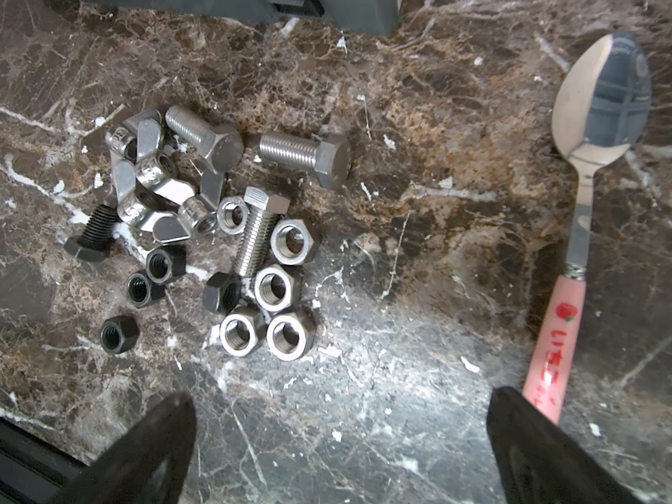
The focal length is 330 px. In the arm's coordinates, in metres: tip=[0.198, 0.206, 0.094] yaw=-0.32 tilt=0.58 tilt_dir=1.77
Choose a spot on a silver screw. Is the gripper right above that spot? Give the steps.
Silver screw: at (322, 158)
Spot straight below the gripper: (389, 324)
Error right in the picture ≈ -0.029 m
Error up in the picture ≈ 0.080 m
Picture right, in the arm's axes = (cos(yaw), sin(yaw)) = (cos(-0.32), sin(-0.32)) = (0.949, -0.315)
Picture up, in the arm's axes = (-sin(yaw), cos(yaw)) = (0.315, 0.949)
Move = error right · picture right + error up · picture up = -0.029 · (0.949, -0.315) + 0.080 · (0.315, 0.949) = (-0.002, 0.085) m
Goal = tip + move = (0.198, 0.206) + (-0.002, 0.085) = (0.196, 0.291) m
Length of the move = √((-0.002)² + 0.085²) = 0.085 m
Lined up (within 0.02 m)? 0.085 ≥ 0.02, so no
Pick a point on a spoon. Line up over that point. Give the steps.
Spoon: at (605, 93)
Spot straight below the gripper: (389, 324)
Error right in the picture ≈ 0.091 m
Error up in the picture ≈ 0.099 m
Picture right, in the arm's axes = (cos(yaw), sin(yaw)) = (cos(-0.32), sin(-0.32)) = (0.949, -0.315)
Picture up, in the arm's axes = (-sin(yaw), cos(yaw)) = (0.315, 0.949)
Move = error right · picture right + error up · picture up = 0.091 · (0.949, -0.315) + 0.099 · (0.315, 0.949) = (0.118, 0.065) m
Goal = tip + move = (0.198, 0.206) + (0.118, 0.065) = (0.316, 0.271) m
Length of the move = √(0.118² + 0.065²) = 0.135 m
Lined up to begin with (within 0.02 m)? 0.135 ≥ 0.02, so no
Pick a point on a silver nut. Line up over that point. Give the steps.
Silver nut: at (290, 227)
Spot straight below the gripper: (389, 324)
Error right in the picture ≈ -0.054 m
Error up in the picture ≈ 0.048 m
Picture right, in the arm's axes = (cos(yaw), sin(yaw)) = (cos(-0.32), sin(-0.32)) = (0.949, -0.315)
Picture up, in the arm's axes = (-sin(yaw), cos(yaw)) = (0.315, 0.949)
Move = error right · picture right + error up · picture up = -0.054 · (0.949, -0.315) + 0.048 · (0.315, 0.949) = (-0.036, 0.063) m
Goal = tip + move = (0.198, 0.206) + (-0.036, 0.063) = (0.162, 0.269) m
Length of the move = √((-0.036)² + 0.063²) = 0.073 m
Lined up to begin with (within 0.02 m)? 0.073 ≥ 0.02, so no
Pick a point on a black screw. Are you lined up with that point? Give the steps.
Black screw: at (88, 245)
Spot straight below the gripper: (389, 324)
Error right in the picture ≈ -0.198 m
Error up in the picture ≈ 0.038 m
Picture right, in the arm's axes = (cos(yaw), sin(yaw)) = (cos(-0.32), sin(-0.32)) = (0.949, -0.315)
Picture up, in the arm's axes = (-sin(yaw), cos(yaw)) = (0.315, 0.949)
Move = error right · picture right + error up · picture up = -0.198 · (0.949, -0.315) + 0.038 · (0.315, 0.949) = (-0.176, 0.098) m
Goal = tip + move = (0.198, 0.206) + (-0.176, 0.098) = (0.022, 0.304) m
Length of the move = √((-0.176)² + 0.098²) = 0.201 m
Lined up (within 0.02 m)? 0.201 ≥ 0.02, so no
